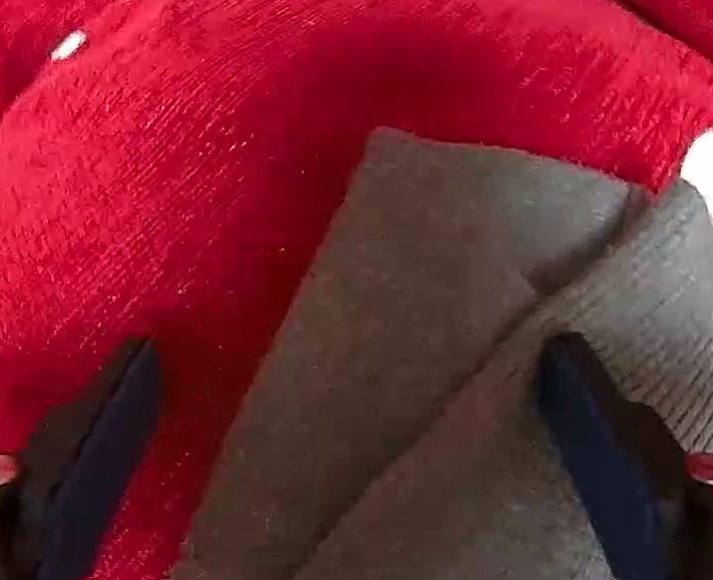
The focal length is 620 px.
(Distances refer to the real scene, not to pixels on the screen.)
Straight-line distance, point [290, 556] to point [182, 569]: 0.019 m.
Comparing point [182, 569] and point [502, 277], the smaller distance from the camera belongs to point [182, 569].
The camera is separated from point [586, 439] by 0.090 m.
